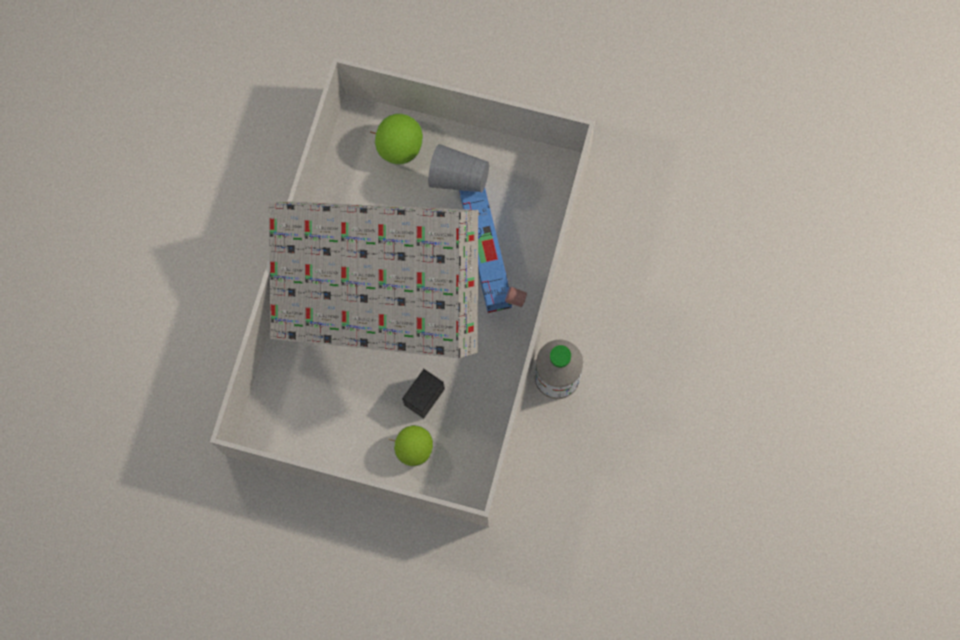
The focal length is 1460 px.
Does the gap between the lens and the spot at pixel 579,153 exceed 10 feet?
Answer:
No
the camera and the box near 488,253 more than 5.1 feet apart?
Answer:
Yes
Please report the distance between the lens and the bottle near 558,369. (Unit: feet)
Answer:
6.7
